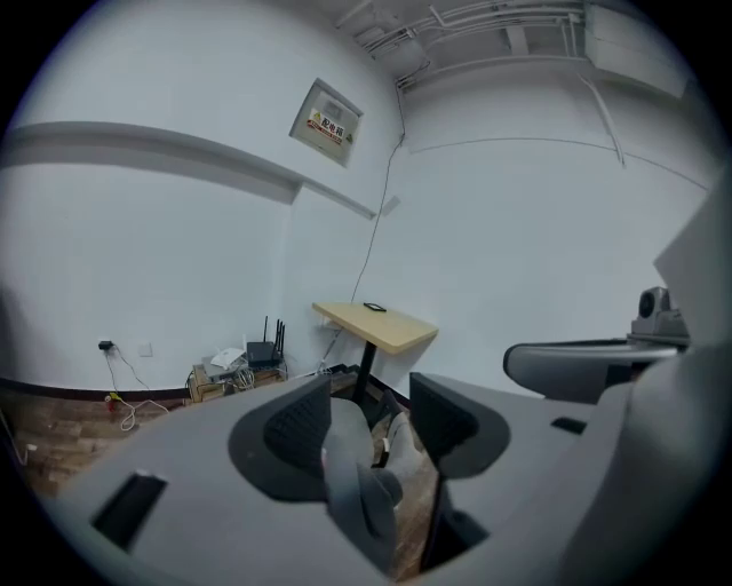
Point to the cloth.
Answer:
[350,468]

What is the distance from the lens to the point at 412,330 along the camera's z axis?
86.9 centimetres

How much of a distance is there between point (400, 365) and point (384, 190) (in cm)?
139.2

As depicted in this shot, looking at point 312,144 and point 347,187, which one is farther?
point 347,187

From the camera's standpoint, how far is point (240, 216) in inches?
29.36

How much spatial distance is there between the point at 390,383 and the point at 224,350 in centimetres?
115.2

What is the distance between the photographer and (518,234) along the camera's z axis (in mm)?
759

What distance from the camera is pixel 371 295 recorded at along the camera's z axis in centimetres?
141.8

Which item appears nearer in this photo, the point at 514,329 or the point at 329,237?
the point at 514,329

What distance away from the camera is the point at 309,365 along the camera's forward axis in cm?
119.3

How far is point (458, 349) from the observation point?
961mm

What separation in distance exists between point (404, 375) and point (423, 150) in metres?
1.79

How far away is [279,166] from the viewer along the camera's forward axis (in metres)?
0.72

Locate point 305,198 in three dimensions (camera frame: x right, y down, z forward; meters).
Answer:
(-0.362, -0.561, 0.919)

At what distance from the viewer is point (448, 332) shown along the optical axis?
3.299 ft

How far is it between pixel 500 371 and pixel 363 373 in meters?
0.82

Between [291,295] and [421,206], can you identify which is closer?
[291,295]

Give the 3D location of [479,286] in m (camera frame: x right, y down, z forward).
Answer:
(0.661, -0.036, 0.904)
